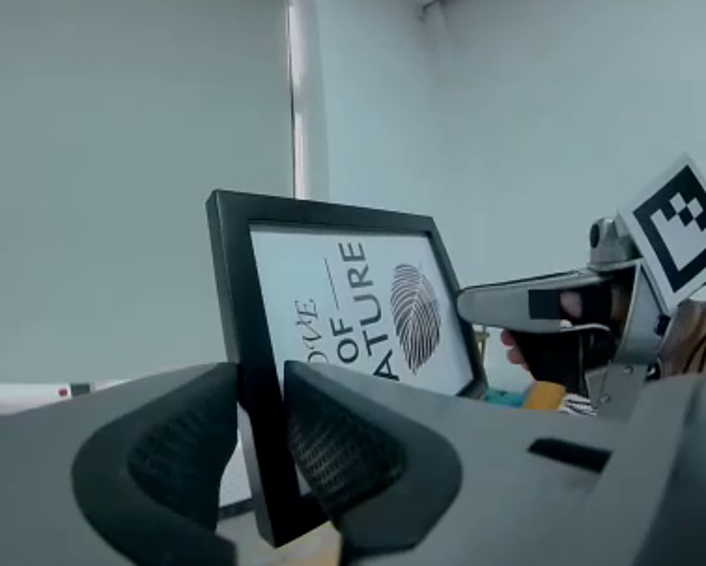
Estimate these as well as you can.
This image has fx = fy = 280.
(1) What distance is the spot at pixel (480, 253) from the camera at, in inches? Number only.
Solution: 82.8
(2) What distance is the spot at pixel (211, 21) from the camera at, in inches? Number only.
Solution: 36.4
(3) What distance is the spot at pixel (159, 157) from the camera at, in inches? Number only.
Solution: 36.0
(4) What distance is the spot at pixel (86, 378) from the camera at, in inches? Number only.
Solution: 32.8
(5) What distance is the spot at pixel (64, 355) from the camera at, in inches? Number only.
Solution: 30.1
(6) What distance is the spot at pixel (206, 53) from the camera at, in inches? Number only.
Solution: 37.4
